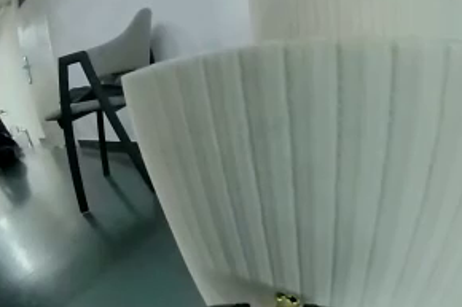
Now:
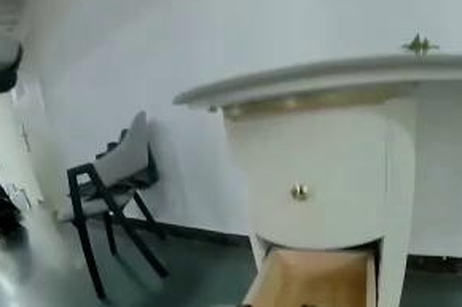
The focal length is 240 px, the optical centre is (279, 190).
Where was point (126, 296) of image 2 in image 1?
[112, 212]
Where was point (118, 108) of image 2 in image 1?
[121, 18]
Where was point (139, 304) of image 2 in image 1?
[126, 223]
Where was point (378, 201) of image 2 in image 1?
out of view
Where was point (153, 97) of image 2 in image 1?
out of view
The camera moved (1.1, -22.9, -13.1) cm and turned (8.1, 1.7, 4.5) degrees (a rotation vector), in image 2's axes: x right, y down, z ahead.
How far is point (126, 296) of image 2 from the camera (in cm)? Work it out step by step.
Match in image 1: (112, 212)
Lens distortion: too large to triangulate
Depth ≈ 97.5 cm
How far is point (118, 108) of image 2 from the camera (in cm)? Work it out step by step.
Match in image 1: (121, 18)
Lens distortion: too large to triangulate
Depth ≈ 121.3 cm
